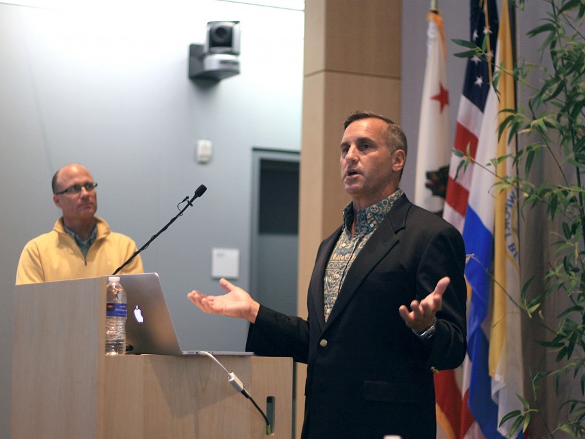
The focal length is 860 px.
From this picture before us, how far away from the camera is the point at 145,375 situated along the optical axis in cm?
212

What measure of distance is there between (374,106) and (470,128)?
845 millimetres

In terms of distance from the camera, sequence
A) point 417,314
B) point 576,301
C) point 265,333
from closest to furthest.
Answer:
1. point 417,314
2. point 265,333
3. point 576,301

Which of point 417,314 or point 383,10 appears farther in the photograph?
point 383,10

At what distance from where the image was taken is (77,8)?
225 inches

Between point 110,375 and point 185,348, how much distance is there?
12.2 feet

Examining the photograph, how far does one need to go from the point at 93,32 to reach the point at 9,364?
2220 millimetres

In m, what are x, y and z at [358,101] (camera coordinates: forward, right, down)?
(4.26, 0.33, -0.58)

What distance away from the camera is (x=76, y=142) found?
5676mm

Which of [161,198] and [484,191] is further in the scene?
[161,198]

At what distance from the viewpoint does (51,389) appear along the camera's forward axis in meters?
2.32

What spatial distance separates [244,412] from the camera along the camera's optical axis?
220 cm

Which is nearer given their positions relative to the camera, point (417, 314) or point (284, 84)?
point (417, 314)

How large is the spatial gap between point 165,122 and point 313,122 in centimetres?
197

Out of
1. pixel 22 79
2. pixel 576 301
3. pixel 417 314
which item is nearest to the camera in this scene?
pixel 417 314

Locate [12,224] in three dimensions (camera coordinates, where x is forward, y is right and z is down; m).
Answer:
(5.44, -1.76, 0.03)

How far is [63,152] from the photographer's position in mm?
5637

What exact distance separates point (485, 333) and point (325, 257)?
3.43 ft

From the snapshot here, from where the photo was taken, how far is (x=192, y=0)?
6000mm

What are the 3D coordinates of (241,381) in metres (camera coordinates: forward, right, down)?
(2.21, -0.13, 0.41)

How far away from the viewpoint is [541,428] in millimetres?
3331

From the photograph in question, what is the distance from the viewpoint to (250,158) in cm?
616

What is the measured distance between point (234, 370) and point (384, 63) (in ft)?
8.21
